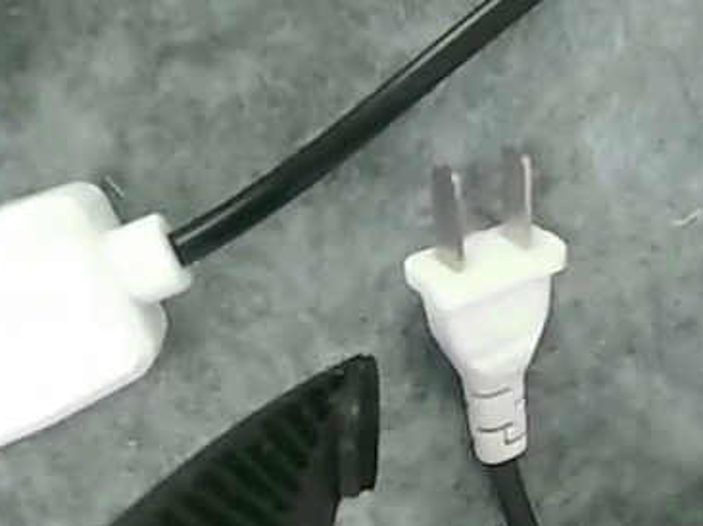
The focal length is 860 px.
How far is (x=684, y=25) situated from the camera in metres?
0.136

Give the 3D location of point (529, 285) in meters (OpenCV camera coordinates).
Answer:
(0.028, 0.003, 0.134)

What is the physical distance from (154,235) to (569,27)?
7.2cm

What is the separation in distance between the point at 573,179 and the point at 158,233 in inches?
2.64

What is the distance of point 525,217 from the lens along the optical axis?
0.137 m

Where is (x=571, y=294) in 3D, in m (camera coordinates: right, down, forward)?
(0.038, 0.006, 0.147)

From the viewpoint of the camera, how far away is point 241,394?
14.6 centimetres

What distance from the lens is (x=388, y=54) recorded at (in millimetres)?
136

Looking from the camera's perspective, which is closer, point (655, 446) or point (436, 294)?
point (436, 294)

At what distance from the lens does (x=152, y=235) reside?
0.124 m

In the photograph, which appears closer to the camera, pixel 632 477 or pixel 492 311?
pixel 492 311

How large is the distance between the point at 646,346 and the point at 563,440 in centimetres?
2.2

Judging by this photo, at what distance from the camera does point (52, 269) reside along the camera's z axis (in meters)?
0.119

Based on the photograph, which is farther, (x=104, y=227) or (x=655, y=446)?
(x=655, y=446)

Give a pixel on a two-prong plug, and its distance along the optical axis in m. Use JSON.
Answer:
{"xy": [483, 310], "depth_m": 0.133}

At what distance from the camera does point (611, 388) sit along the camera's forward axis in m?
0.151

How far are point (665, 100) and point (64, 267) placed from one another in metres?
0.096

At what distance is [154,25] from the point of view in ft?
0.436

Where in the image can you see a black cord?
(479, 16)
